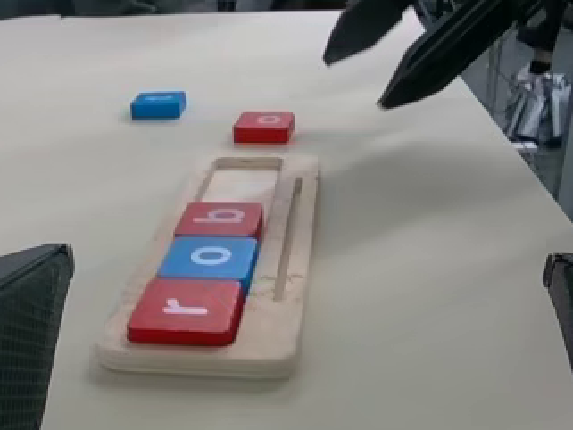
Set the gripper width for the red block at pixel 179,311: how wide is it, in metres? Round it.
0.03m
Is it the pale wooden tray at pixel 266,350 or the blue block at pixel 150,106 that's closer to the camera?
The pale wooden tray
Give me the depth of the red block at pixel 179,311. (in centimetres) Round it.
20cm
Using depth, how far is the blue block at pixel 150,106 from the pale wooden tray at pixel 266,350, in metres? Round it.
0.25m
